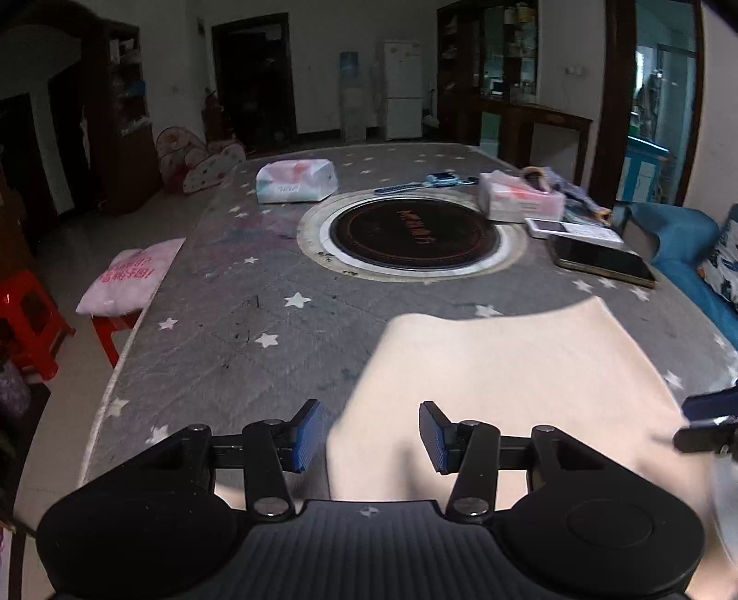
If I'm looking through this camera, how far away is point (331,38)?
331.9 cm
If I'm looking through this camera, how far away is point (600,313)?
28.5 cm
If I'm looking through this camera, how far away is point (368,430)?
21.3 cm
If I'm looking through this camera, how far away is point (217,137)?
337.4 cm
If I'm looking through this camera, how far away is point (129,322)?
71.5 cm
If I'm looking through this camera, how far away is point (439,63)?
370.9 cm
